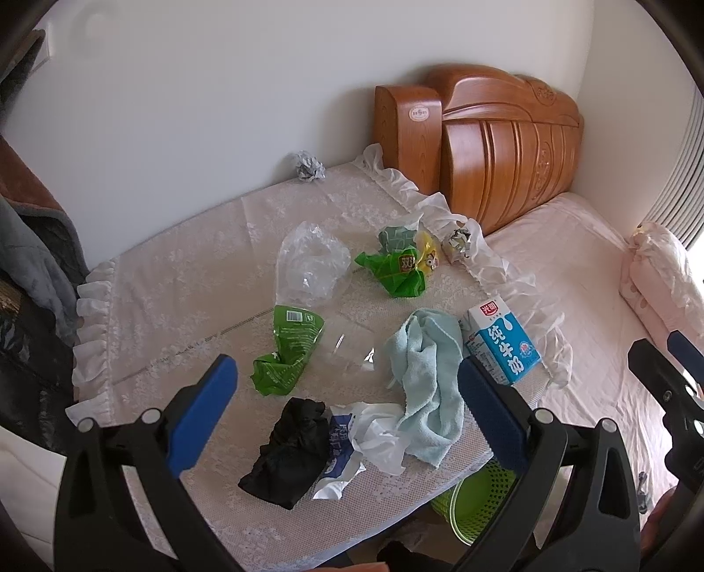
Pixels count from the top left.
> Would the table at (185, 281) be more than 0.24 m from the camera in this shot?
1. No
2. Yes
2. Yes
